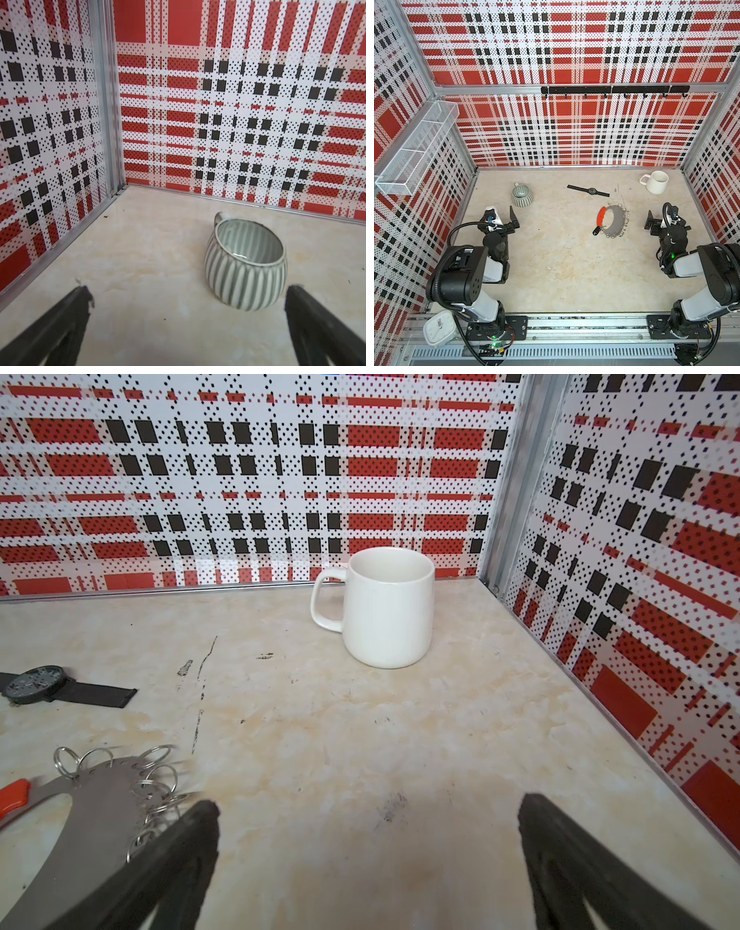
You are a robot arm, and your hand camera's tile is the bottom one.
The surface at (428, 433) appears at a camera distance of 15.7 inches.
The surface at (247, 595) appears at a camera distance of 16.2 inches.
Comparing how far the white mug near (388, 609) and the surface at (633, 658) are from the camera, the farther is the surface at (633, 658).
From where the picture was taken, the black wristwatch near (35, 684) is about 10.7 inches away.
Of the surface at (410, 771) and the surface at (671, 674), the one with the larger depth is the surface at (671, 674).
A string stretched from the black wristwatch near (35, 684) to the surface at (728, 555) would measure 22.5 inches.
